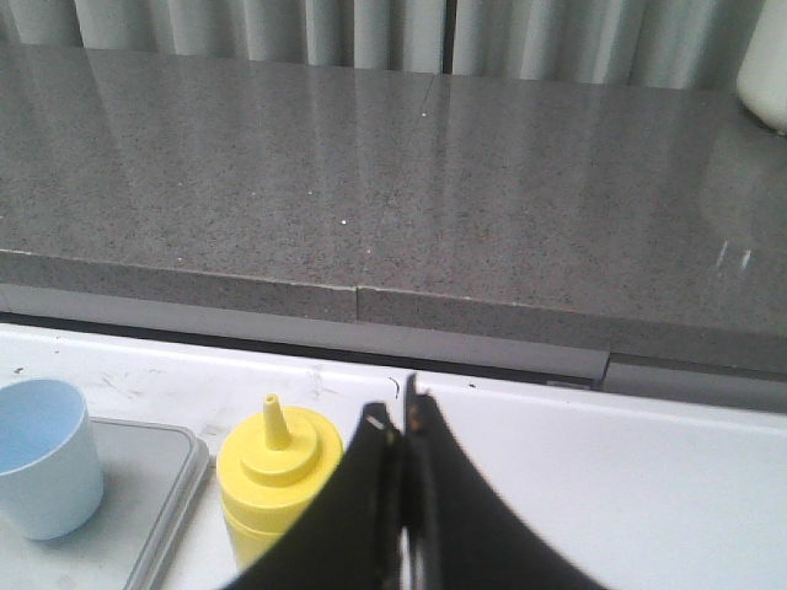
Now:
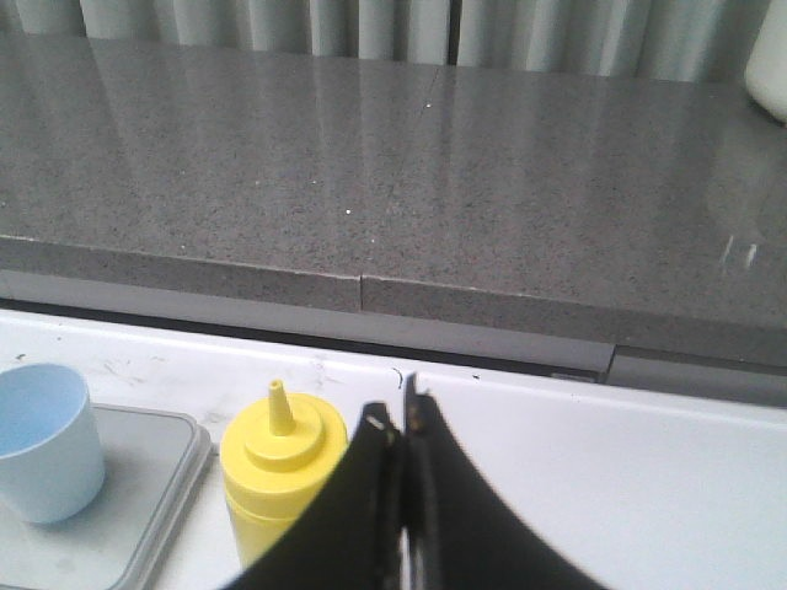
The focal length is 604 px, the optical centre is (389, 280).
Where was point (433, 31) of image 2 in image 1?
[427, 40]
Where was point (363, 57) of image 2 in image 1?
[358, 66]
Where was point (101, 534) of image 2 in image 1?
[100, 547]
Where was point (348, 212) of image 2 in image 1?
[344, 222]
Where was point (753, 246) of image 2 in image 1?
[746, 252]
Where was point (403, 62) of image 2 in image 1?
[399, 71]
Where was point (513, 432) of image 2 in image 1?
[509, 440]
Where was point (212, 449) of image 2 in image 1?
[210, 461]
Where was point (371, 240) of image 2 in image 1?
[367, 250]
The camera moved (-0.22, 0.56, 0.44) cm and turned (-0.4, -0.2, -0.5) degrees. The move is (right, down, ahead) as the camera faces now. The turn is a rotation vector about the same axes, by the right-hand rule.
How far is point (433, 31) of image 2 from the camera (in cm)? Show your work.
In image 1: (427, 40)
Lens distortion: small
Corrected for the turn = (427, 40) rotated by (0.4, 0.2, 0.5) degrees = (431, 35)
Parallax in y = 35 - 31 = 4 px, too small to triangulate
Depth ≈ 103.2 cm
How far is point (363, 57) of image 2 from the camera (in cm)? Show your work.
In image 1: (358, 66)
Lens distortion: small
Corrected for the turn = (358, 66) rotated by (0.4, 0.2, 0.5) degrees = (362, 61)
Parallax in y = 61 - 57 = 4 px, too small to triangulate
Depth ≈ 107.6 cm
